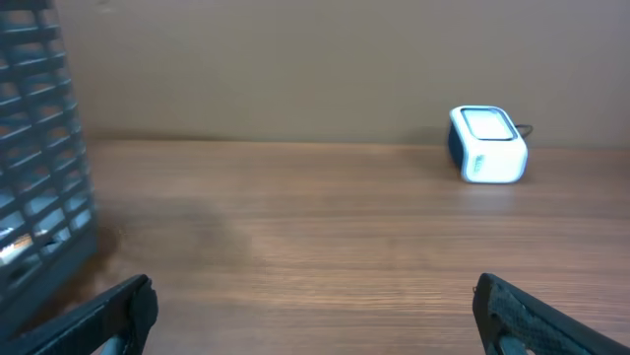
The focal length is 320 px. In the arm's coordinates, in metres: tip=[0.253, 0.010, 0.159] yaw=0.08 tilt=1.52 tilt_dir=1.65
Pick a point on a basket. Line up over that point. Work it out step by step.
Basket: pixel (39, 148)
Going straight down, the gripper lands: below the picture
Offset right in the picture ~ -0.228 m
Offset up in the picture ~ 0.172 m
Picture right, in the arm's axes = (cos(yaw), sin(yaw)) = (cos(0.08), sin(0.08)) = (0.997, 0.080)
Picture up, in the arm's axes = (-sin(yaw), cos(yaw)) = (-0.080, 0.997)
Move = offset right * picture right + offset up * picture up = -0.228 * (0.997, 0.080) + 0.172 * (-0.080, 0.997) = (-0.241, 0.153) m
Target = tip + move = (0.253, 0.010) + (-0.241, 0.153) = (0.012, 0.163) m
Length of the move = sqrt((-0.241)**2 + 0.153**2) = 0.285 m
Lined up to begin with (within 0.02 m)? 0.285 >= 0.02, so no
